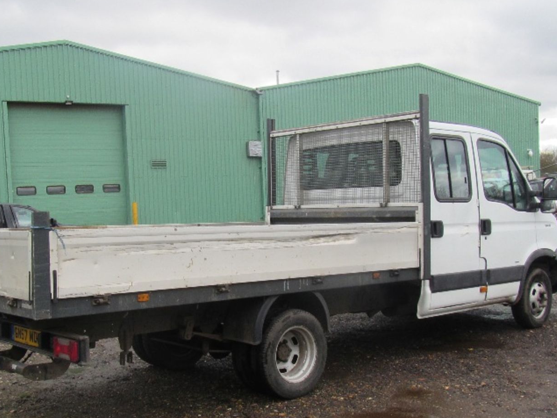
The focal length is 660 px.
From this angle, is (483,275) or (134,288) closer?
(134,288)

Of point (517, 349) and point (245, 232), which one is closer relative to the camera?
point (245, 232)

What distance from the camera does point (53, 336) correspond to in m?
4.30

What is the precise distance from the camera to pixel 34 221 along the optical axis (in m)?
3.73

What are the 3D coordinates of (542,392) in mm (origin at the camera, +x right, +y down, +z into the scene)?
(2212, 1539, 5517)

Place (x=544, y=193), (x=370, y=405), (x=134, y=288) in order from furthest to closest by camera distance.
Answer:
(x=544, y=193) → (x=370, y=405) → (x=134, y=288)

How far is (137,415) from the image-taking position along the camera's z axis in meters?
5.06

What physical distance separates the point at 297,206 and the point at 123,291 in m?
3.70

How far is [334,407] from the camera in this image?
5203mm

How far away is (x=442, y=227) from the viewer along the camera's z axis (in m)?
6.42

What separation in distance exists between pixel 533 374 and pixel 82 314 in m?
4.21

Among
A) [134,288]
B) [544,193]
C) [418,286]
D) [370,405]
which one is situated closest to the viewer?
[134,288]

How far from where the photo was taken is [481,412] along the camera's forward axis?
5.04 metres

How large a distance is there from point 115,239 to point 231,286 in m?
1.01

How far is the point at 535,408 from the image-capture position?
510cm

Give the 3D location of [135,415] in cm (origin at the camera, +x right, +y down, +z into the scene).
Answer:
(-112, 162, 508)

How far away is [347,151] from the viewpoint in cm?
709

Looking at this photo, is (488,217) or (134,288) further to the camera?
(488,217)

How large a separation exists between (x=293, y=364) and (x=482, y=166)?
3.18m

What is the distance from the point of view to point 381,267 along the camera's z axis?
227 inches

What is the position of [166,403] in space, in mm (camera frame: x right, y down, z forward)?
(-932, 1615, 5371)

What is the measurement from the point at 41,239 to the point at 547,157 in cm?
6359

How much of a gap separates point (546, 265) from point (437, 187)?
103 inches
